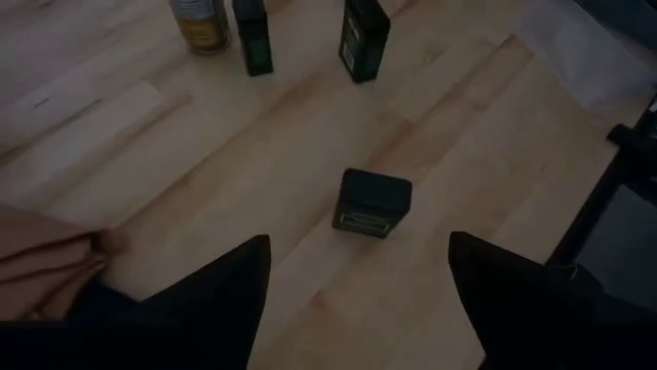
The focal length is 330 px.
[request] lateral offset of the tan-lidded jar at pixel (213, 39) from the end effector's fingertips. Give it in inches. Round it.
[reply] Left 6 in.
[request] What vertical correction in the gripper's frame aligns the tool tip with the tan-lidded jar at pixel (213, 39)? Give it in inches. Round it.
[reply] Up 3 in.
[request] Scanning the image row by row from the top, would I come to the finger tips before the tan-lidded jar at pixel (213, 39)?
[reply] No.
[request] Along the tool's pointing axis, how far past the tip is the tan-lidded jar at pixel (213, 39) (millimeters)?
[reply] 337 mm.
